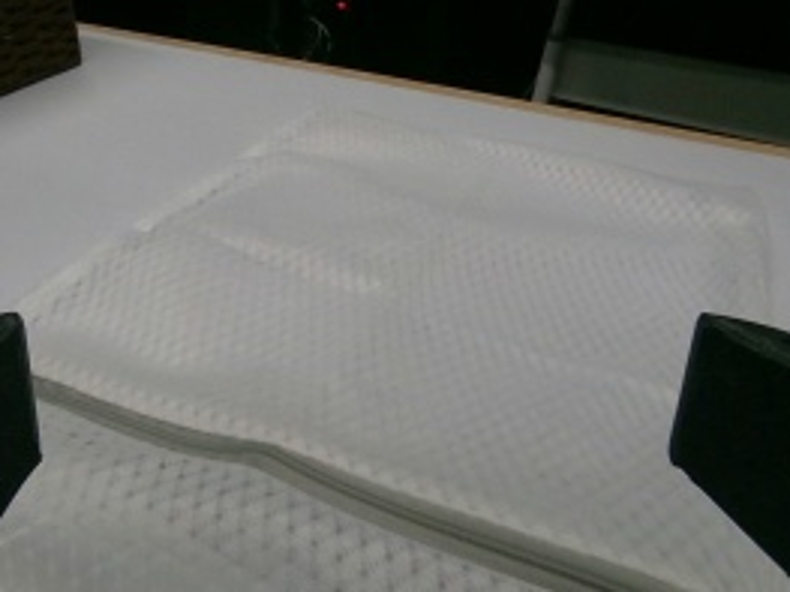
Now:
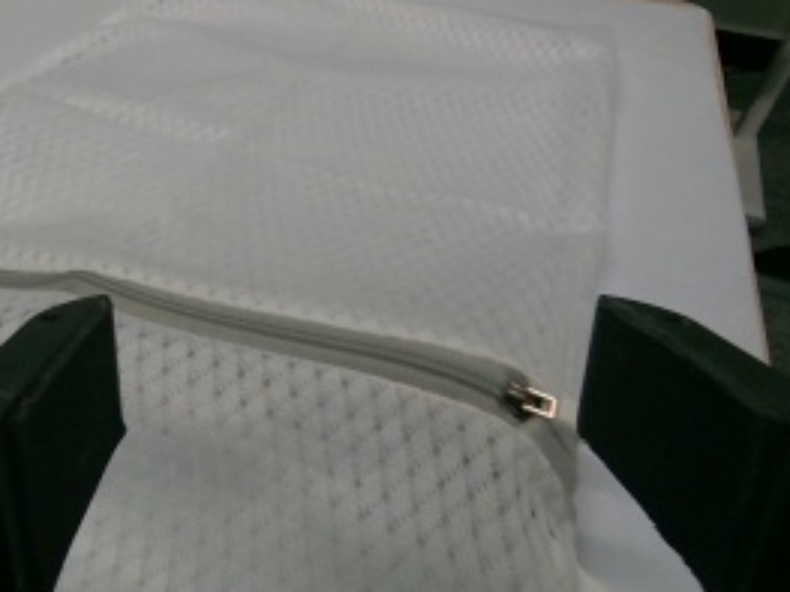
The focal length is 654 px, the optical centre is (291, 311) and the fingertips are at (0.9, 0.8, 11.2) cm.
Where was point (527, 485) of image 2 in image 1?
out of view
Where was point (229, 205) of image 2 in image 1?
[391, 368]
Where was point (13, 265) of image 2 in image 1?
[189, 423]
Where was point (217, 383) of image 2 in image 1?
out of view
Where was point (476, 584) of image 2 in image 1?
out of view
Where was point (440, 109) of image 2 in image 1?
[585, 270]
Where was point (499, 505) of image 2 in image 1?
out of view
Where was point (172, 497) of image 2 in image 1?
out of view
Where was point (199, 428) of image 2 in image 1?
out of view
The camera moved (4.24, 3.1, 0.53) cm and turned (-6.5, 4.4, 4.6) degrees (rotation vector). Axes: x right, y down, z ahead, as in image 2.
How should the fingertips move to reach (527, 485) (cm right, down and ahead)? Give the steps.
Same point in image 1: out of view, so can't triangulate
Depth ≈ 14.0 cm
Right of the camera = (x - centre x) × depth / focal length = (527 - 291) × 14.0 / 654 = 5.1 cm
Down from the camera = (y - centre y) × depth / focal length = (485 - 311) × 14.0 / 654 = 3.7 cm
From the fingertips = (right, down, depth) - fingertips = (5.1, 3.7, 14.0) - (0.9, 0.8, 11.2) = (4.2, 2.9, 2.8) cm
Would closing now pinch that exact spot? no
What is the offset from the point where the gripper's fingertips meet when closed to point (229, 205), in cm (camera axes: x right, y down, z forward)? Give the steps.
Same point in image 1: (391, 368)
Lens distortion: small
Without the rotation = (391, 368) rotated by (6.5, -4.4, -4.6) degrees = (341, 287)
Disparity in x = 341 - 229 = 112 px
Pixels from centre = 341 - 291 = 50 px
Depth = (focal length × move right - pixels from centre × move ahead) / disparity = (654 × 4.24 - 50 × 0.53) / 112 = (2772.96 - 26.5) / 112 = 2746.46 / 112 = 24.5 cm
Right of the camera = (x - centre x) × depth / focal length = (229 - 291) × 24.5 / 654 = -2.3 cm
Down from the camera = (y - centre y) × depth / focal length = (205 - 311) × 24.5 / 654 = -4.0 cm
From the fingertips = (right, down, depth) - fingertips = (-2.3, -4.0, 24.5) - (0.9, 0.8, 11.2) = (-3.2, -4.8, 13.3) cm
Would closing now pinch that exact spot? no
